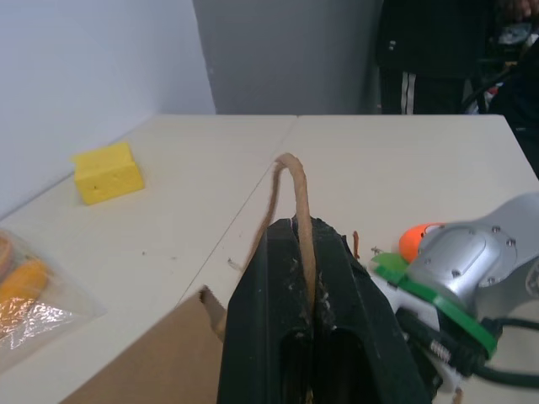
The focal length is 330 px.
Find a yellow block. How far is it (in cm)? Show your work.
Position in the image: (107, 172)
Edges: (75, 182), (135, 164)
Span in the image = √((135 − 75)² + (182 − 164)²) = 63 px
Actual span ≈ 9.6 cm
Depth = focal length × actual span / span in the image = 330 × 9.6 / 63 = 50.3 cm
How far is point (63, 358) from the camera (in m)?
0.31
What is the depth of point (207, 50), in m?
1.04
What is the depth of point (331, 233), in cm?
7.6
